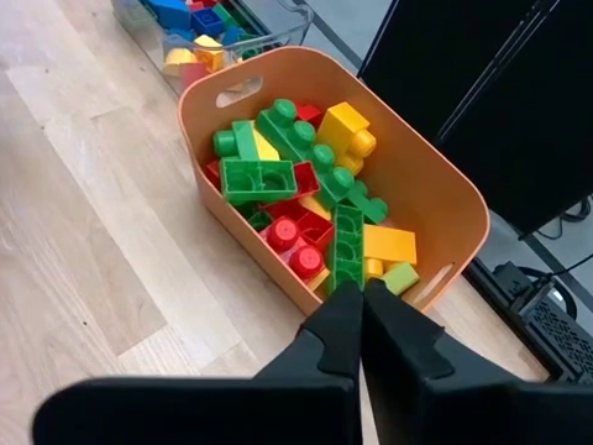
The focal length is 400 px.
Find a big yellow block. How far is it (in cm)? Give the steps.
Position in the image: (342, 134)
Opposite edges: (323, 117), (367, 156)
Span in the image = sqrt((367 - 323)^2 + (156 - 117)^2) = 59 px
Real span ≈ 6.1 cm
Distance from the camera = focal length * real span / span in the image = 400 * 6.1 / 59 = 41.4 cm
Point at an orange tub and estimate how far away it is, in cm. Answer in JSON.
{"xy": [409, 174], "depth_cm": 42.1}
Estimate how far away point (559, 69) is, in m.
1.196
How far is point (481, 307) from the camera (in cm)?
46.0
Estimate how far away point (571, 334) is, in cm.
80.6
